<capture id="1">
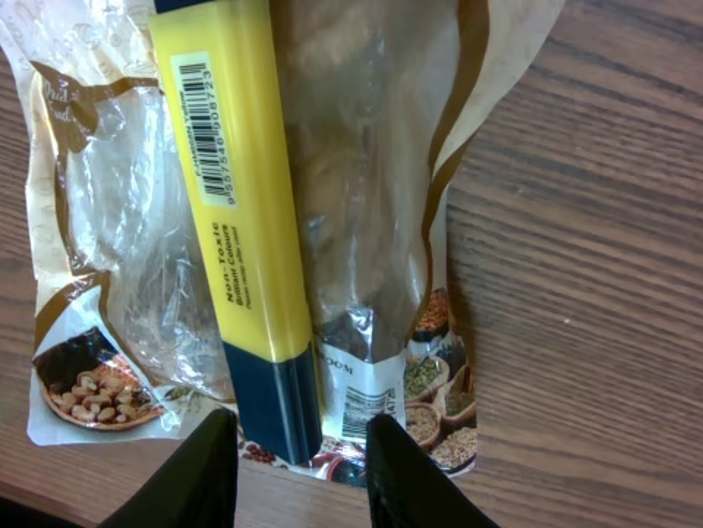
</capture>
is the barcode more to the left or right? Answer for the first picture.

Left

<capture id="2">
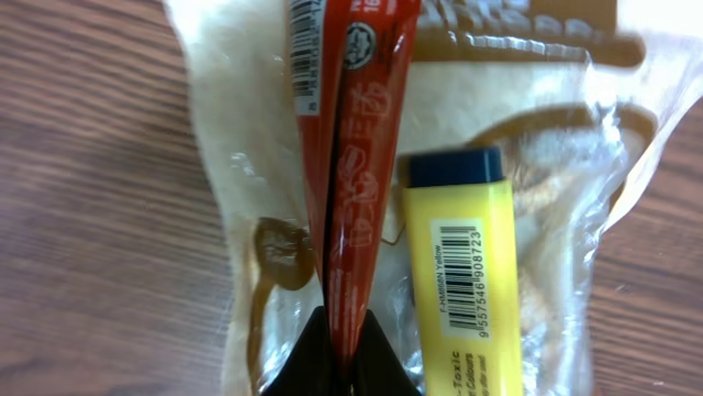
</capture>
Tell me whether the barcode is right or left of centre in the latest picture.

Right

